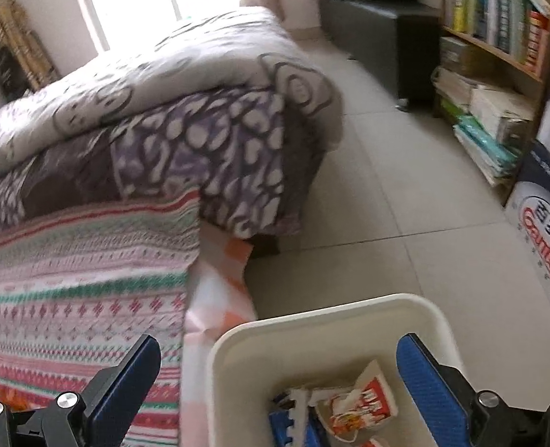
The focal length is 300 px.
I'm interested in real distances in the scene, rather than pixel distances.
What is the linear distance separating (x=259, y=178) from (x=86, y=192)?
0.312 meters

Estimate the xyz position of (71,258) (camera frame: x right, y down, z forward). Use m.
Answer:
(-0.311, 0.045, 0.376)

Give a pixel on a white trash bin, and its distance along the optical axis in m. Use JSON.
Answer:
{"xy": [232, 424], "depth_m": 0.235}

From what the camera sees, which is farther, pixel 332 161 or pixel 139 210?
pixel 332 161

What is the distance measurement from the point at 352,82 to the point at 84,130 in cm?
116.9

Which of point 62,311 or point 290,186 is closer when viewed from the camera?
point 62,311

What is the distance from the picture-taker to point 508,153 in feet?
1.837

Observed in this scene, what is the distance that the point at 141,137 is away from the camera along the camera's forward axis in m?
0.425

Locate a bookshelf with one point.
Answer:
[497,24]

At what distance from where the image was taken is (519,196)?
53.9 centimetres

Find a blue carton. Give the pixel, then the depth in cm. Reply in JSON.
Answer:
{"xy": [309, 446], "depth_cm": 33.6}

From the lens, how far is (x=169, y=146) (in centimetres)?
42.2

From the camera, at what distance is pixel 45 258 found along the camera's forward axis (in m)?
0.390

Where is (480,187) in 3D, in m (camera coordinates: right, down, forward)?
(0.579, -0.119, 0.696)

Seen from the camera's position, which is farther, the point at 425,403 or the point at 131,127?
the point at 131,127

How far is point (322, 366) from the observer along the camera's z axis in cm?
33.5

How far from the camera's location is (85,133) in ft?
1.542

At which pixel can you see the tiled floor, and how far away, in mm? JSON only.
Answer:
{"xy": [391, 173], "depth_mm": 782}

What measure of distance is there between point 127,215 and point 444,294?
0.600 m

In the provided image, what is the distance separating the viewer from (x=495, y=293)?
19.28 inches

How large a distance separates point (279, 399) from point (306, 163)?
1.236ft
